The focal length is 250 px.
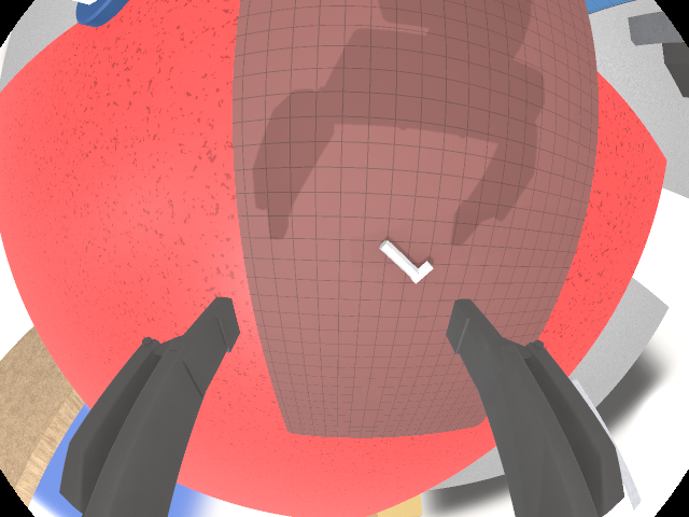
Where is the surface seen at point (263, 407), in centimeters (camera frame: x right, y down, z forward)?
(-9.6, 17.6, 24.9)

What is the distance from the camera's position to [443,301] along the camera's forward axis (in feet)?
0.577

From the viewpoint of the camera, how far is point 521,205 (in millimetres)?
142

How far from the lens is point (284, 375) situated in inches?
8.54

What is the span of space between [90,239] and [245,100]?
8.56 inches

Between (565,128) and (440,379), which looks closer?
(565,128)

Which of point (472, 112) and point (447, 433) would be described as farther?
point (447, 433)

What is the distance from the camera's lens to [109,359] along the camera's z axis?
24.9 centimetres

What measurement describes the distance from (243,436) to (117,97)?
444 mm

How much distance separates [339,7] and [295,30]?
3.0 cm

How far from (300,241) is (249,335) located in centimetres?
10.1

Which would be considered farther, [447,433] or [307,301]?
[447,433]

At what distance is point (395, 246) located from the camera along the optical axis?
0.520 ft

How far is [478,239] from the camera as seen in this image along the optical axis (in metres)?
0.154

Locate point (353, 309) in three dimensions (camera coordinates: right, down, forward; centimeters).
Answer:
(0.7, 3.7, 18.0)

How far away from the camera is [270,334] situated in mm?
194

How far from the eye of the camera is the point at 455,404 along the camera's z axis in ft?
0.787
